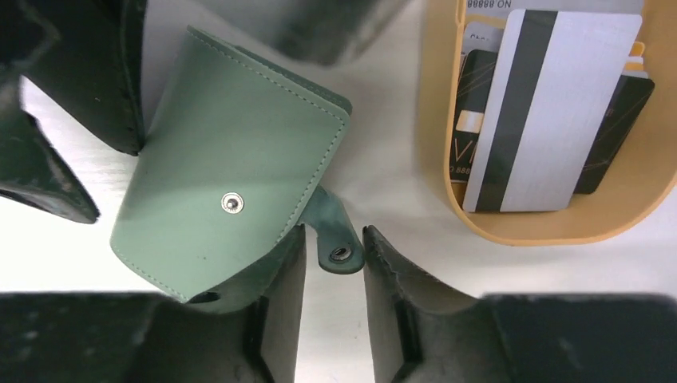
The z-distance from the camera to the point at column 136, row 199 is 5.6 in.
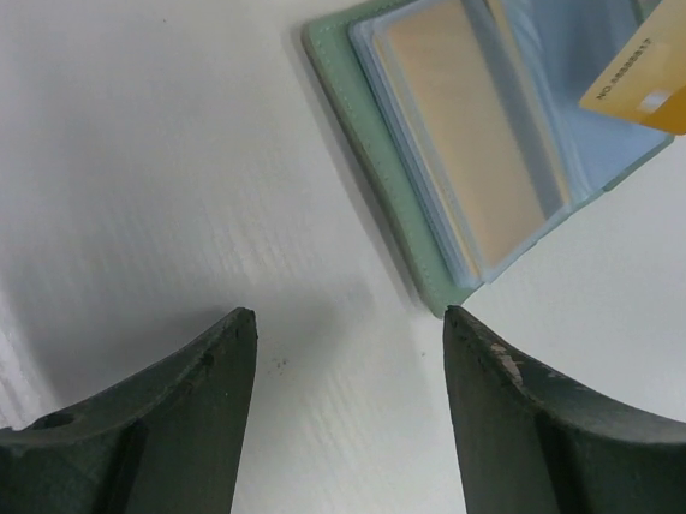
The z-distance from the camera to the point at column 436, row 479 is 7.4 in.
